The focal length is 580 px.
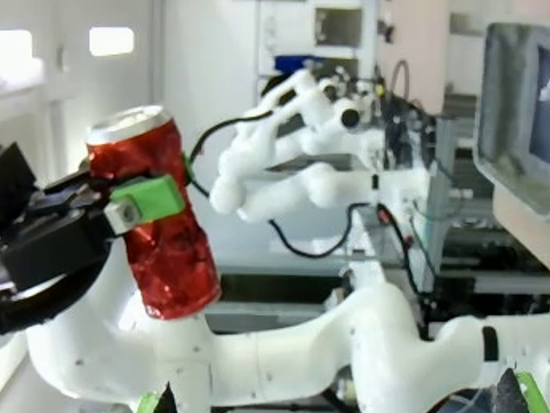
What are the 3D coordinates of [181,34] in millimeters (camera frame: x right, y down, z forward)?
(-982, -1797, 5903)

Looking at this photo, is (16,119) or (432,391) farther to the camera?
(16,119)

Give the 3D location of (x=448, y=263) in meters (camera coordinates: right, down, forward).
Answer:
(0.639, 0.206, 2.091)

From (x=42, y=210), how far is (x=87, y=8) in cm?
389.9

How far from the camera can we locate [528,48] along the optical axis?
2.574ft

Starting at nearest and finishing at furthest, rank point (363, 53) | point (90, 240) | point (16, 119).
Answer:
point (90, 240) → point (16, 119) → point (363, 53)

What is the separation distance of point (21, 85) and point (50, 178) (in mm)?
631

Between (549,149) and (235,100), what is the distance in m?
5.458

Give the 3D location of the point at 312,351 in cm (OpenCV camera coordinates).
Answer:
(5.2, 20.3, 80.5)

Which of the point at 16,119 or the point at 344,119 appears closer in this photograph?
the point at 344,119

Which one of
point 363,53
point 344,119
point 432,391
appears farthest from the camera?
point 363,53

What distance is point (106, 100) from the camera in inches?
170.18

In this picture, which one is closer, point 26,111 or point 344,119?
point 344,119

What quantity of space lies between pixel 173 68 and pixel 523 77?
5493 millimetres

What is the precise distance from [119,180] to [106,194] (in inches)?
0.43

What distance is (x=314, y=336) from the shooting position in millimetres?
821

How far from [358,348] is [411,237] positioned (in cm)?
125.2

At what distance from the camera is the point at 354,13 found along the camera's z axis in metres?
5.936

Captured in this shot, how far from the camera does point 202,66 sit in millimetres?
5969

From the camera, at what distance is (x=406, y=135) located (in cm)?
213.4

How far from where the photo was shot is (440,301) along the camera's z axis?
199.9cm

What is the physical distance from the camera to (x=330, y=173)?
6.427 feet

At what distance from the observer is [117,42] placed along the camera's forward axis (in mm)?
4514
